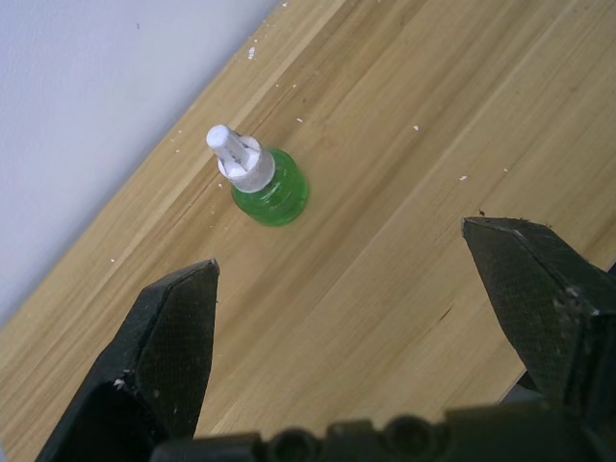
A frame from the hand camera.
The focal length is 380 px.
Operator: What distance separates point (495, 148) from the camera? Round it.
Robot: 10 inches
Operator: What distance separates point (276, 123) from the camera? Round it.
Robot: 13 inches
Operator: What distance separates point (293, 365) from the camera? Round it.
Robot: 10 inches
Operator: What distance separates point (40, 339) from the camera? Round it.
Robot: 12 inches
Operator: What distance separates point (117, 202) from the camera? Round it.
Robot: 13 inches
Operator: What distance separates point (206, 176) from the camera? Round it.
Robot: 13 inches
